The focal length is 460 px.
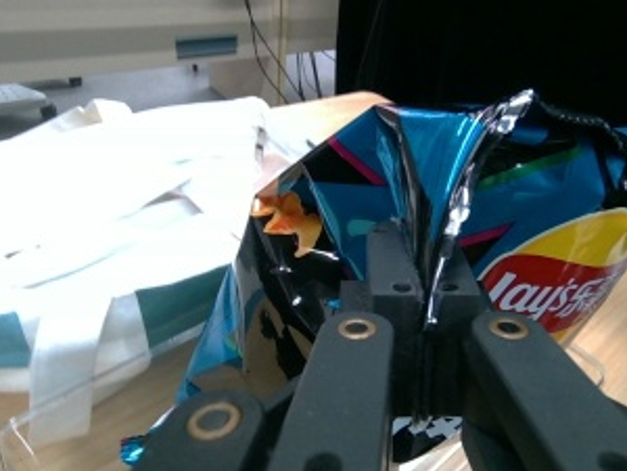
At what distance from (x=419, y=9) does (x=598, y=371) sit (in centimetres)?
138.5

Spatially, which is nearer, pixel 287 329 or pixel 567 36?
pixel 287 329

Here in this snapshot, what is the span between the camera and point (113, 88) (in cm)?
208.6

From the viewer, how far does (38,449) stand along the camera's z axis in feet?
0.899

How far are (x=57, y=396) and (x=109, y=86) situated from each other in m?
2.161

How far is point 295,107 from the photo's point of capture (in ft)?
2.217

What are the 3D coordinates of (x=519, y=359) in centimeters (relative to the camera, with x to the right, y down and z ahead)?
(2.9, 1.8, 6.2)

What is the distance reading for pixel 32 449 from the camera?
27.4cm

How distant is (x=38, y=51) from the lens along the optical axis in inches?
51.71

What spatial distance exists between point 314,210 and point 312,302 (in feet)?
0.092

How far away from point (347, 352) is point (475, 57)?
1503mm

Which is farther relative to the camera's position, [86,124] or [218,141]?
[86,124]

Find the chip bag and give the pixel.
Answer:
(544, 231)

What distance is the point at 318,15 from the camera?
1646 mm

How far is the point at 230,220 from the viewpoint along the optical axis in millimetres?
426

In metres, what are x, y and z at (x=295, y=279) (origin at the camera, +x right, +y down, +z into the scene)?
(-0.005, 0.013, 0.137)

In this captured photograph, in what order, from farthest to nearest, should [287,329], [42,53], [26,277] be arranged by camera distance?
[42,53] → [26,277] → [287,329]

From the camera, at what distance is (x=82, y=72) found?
139.8 cm
